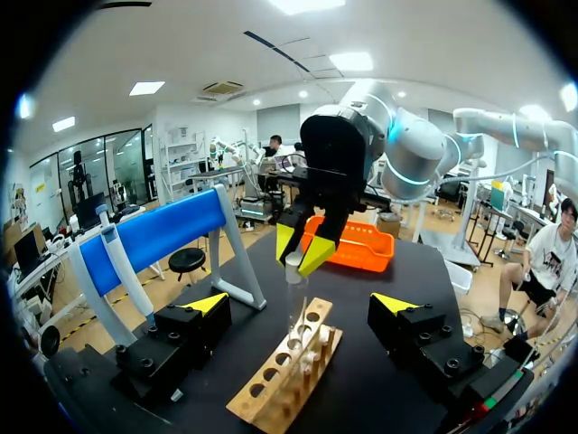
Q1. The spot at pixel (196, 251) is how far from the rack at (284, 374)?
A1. About 1.42 m

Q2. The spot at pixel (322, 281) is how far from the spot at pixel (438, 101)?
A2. About 4.83 m

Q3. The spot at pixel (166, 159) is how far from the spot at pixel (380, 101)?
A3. About 4.59 m

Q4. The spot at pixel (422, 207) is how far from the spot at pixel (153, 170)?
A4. About 6.08 m

